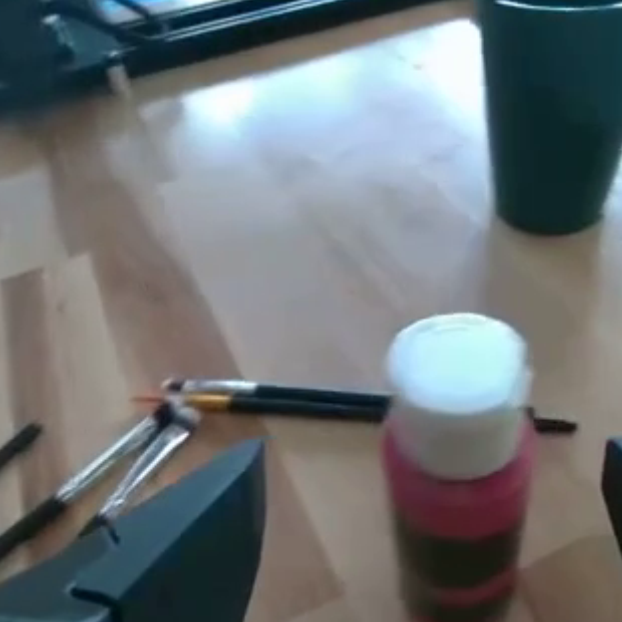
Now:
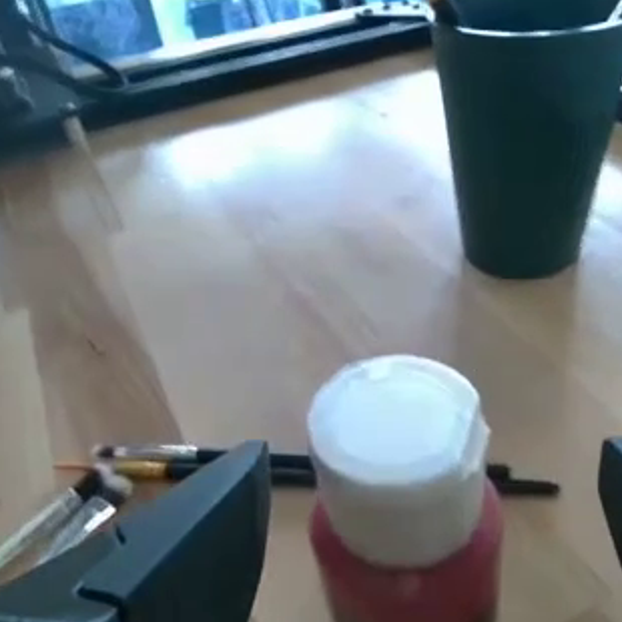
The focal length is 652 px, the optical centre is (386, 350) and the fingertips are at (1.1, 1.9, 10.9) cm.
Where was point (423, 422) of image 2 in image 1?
[479, 366]
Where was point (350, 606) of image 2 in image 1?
[408, 507]
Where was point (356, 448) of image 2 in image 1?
[429, 385]
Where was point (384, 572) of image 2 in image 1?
[438, 482]
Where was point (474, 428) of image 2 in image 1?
[520, 373]
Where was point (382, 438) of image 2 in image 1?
[445, 375]
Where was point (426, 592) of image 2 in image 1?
[471, 501]
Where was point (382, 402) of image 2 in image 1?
[446, 347]
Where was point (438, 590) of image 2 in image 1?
[481, 500]
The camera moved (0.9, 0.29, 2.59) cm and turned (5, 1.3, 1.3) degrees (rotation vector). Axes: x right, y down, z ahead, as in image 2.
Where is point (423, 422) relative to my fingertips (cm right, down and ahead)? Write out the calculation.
In image 1: (479, 366)
Lens distortion: small
Corrected for the turn = (479, 366) rotated by (-5, -1.3, -1.3) degrees = (465, 421)
Disparity in x = 465 - 423 = 42 px
Pixels from centre = 465 - 386 = 79 px
Depth = (focal length × move right - pixels from centre × move ahead) / disparity = (652 × 0.9 - 79 × 2.59) / 42 = (586.8 - 204.61) / 42 = 382.19 / 42 = 9.1 cm
Right of the camera = (x - centre x) × depth / focal length = (423 - 386) × 9.1 / 652 = 0.5 cm
Down from the camera = (y - centre y) × depth / focal length = (422 - 350) × 9.1 / 652 = 1.0 cm
Offset = (right, down, depth) - fingertips = (0.5, 1.0, 9.1) - (1.1, 1.9, 10.9) = (-0.6, -0.9, -1.8) cm
Between the fingers? maybe
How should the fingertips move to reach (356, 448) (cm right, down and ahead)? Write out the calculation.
In image 1: (429, 385)
Lens distortion: small
Corrected for the turn = (429, 385) rotated by (-5, -1.3, -1.3) degrees = (416, 442)
Disparity in x = 416 - 356 = 60 px
Pixels from centre = 416 - 386 = 30 px
Depth = (focal length × move right - pixels from centre × move ahead) / disparity = (652 × 0.9 - 30 × 2.59) / 60 = (586.8 - 77.7) / 60 = 509.1 / 60 = 8.5 cm
Right of the camera = (x - centre x) × depth / focal length = (356 - 386) × 8.5 / 652 = -0.4 cm
Down from the camera = (y - centre y) × depth / focal length = (448 - 350) × 8.5 / 652 = 1.3 cm
Offset = (right, down, depth) - fingertips = (-0.4, 1.3, 8.5) - (1.1, 1.9, 10.9) = (-1.5, -0.6, -2.4) cm
Between the fingers? maybe
